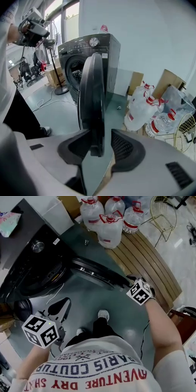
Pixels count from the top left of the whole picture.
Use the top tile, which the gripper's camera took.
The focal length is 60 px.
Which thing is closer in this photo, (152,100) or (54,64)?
(152,100)

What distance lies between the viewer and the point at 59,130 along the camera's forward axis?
63.6 cm

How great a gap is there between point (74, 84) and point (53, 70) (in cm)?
99.8

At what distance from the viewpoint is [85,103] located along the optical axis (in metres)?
0.100

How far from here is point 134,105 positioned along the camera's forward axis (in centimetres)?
55.4

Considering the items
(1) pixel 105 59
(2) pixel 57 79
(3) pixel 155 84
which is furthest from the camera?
(2) pixel 57 79

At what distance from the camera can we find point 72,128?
669mm

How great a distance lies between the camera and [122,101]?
98.8cm

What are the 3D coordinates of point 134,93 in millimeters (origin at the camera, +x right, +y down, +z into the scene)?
(579, -68, 830)

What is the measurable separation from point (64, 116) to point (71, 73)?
0.626 meters

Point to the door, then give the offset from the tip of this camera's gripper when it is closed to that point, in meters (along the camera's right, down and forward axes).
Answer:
[93,88], offset (-0.009, -0.074, -0.004)

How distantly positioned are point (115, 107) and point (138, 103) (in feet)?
1.331

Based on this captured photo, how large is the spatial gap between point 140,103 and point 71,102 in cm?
103.8

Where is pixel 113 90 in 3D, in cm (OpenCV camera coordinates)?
(29.8, -14.2, 106.3)

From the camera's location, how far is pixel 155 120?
22.30 inches

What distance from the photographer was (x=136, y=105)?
527 mm

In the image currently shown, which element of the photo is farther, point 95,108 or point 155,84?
point 155,84

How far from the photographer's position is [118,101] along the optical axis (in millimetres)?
987
